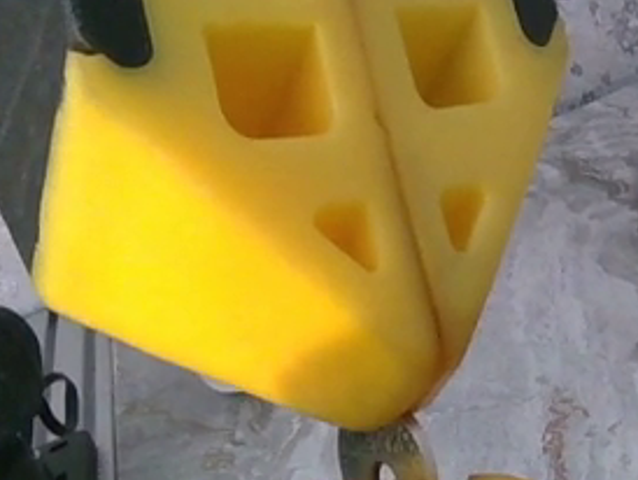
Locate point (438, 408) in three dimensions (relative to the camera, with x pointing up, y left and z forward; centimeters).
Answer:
(-8.2, -5.9, 44.8)

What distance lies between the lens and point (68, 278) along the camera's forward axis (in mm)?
80

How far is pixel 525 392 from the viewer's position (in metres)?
0.435

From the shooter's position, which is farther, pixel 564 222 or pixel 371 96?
pixel 564 222

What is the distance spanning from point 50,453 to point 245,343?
48.0 centimetres

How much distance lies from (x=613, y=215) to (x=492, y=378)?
6.17 inches

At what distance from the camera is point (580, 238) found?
53.7 centimetres

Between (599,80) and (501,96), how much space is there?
727mm

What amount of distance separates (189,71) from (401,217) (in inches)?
0.79

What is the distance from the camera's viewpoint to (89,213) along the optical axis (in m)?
0.073

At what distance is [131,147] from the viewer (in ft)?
0.217

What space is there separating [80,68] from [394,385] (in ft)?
0.113

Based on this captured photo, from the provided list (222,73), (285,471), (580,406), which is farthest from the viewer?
(285,471)

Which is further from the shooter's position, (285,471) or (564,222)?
(564,222)

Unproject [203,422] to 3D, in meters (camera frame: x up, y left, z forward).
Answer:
(-0.099, 0.062, 0.512)

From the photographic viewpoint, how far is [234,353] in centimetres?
7.8

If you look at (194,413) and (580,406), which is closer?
(580,406)

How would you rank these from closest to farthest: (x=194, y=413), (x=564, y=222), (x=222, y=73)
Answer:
(x=222, y=73), (x=194, y=413), (x=564, y=222)

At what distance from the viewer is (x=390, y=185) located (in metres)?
0.072

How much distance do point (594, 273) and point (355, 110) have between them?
1.492 feet

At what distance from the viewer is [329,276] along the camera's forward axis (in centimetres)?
6.9

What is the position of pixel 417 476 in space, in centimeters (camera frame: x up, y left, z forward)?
(-2.2, -0.9, 8.6)

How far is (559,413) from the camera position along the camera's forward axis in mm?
415
